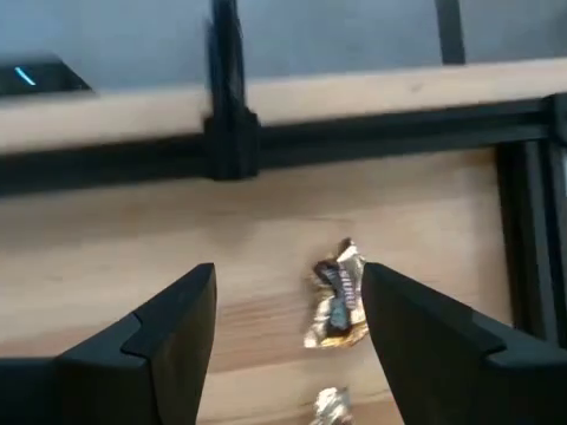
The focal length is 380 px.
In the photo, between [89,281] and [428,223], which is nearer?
[89,281]

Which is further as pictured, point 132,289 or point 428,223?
point 428,223

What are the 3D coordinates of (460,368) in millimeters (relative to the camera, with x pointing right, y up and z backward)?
(29, -26, -65)

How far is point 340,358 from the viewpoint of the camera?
19.7 centimetres

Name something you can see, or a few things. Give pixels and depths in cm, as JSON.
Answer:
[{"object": "brown-orange candy", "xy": [338, 309], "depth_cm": 19.1}]

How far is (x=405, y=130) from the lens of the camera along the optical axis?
0.598 ft

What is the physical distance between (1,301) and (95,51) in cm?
12.7

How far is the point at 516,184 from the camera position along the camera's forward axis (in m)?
0.20

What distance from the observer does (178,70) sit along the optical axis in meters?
0.18

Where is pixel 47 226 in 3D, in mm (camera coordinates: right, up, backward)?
(-111, -6, -173)

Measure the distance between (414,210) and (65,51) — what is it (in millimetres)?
190

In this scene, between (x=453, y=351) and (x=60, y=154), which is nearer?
(x=453, y=351)

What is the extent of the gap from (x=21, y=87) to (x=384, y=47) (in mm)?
186

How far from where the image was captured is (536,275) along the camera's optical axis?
0.20m

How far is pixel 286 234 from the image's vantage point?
0.19 m

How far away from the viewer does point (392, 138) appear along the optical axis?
0.599 ft

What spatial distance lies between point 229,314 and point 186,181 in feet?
0.23

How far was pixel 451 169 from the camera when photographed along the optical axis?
0.20 meters
